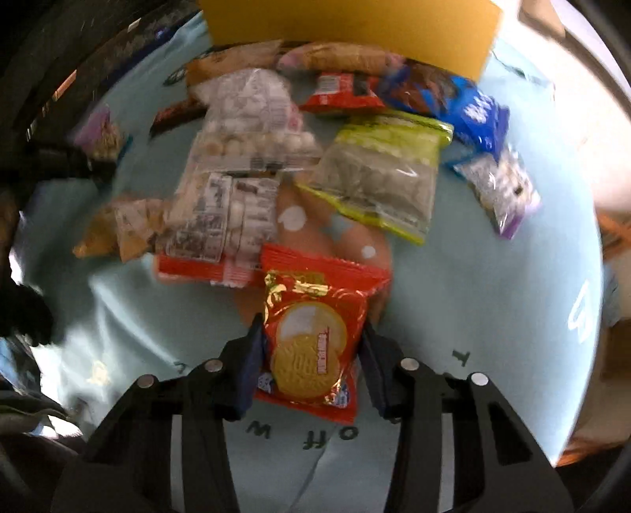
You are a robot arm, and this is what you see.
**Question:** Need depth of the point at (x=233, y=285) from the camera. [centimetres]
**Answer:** 12.1 centimetres

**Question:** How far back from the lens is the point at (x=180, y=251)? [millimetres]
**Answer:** 120 millimetres

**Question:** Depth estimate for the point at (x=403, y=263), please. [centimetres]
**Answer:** 13.5 centimetres

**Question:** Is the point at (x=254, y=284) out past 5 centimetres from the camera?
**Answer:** Yes

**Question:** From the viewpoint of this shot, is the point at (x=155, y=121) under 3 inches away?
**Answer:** No

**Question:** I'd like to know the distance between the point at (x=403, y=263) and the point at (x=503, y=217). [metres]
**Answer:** 0.087 metres

